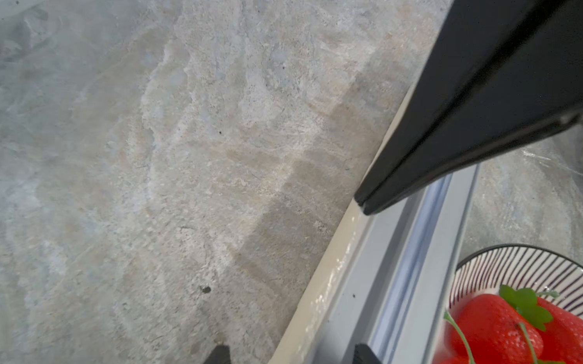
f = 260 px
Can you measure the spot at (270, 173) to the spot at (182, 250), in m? About 0.076 m, straight-line.
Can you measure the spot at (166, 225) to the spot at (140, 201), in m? About 0.021 m, straight-line.
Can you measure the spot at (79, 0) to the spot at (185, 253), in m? About 0.206 m, straight-line.
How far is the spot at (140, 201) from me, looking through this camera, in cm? About 16.1 cm from the camera.
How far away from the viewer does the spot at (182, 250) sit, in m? Depth: 0.155 m.
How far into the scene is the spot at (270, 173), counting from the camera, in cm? Its depth is about 19.1 cm.
